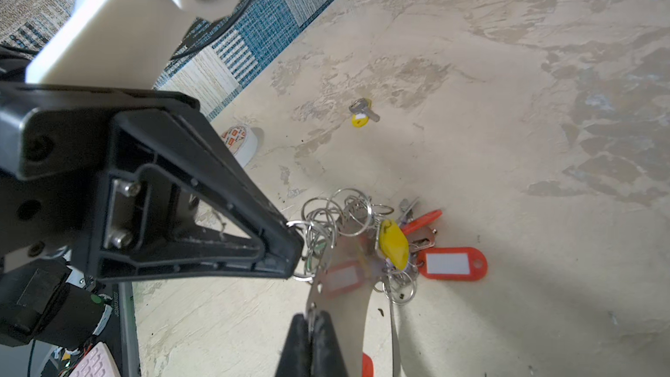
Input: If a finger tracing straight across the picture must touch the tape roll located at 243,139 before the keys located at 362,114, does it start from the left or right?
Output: Left
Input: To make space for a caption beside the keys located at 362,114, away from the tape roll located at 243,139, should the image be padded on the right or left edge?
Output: Right
